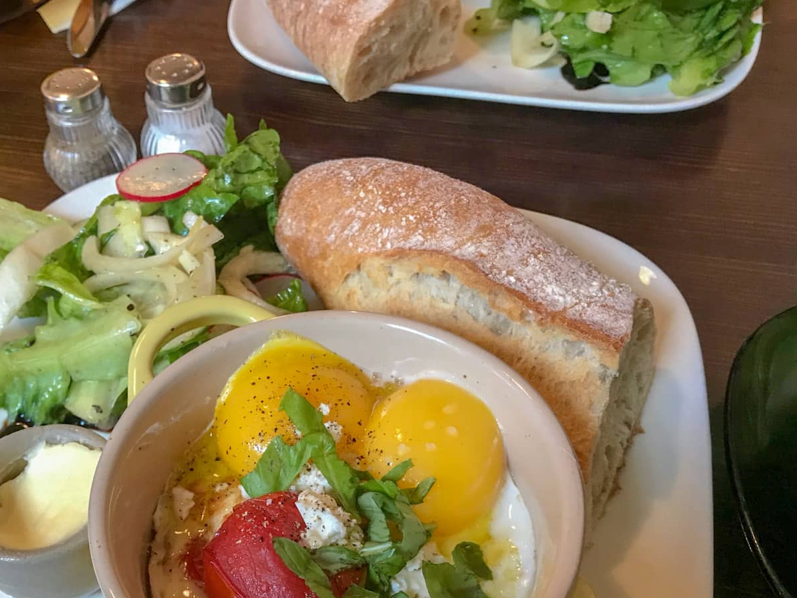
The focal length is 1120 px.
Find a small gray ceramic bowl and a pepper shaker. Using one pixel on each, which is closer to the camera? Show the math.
Small gray ceramic bowl: pixel (20, 564), depth ≈ 31.0 cm
Pepper shaker: pixel (82, 130), depth ≈ 46.9 cm
Compare the depths: 31.0 < 46.9
Answer: small gray ceramic bowl
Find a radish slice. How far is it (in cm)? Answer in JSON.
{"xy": [160, 177], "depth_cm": 42.3}
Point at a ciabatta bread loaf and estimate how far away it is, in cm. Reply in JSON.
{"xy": [479, 292], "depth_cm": 35.1}
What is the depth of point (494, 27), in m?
0.532
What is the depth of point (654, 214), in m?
0.466
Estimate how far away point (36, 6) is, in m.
0.602
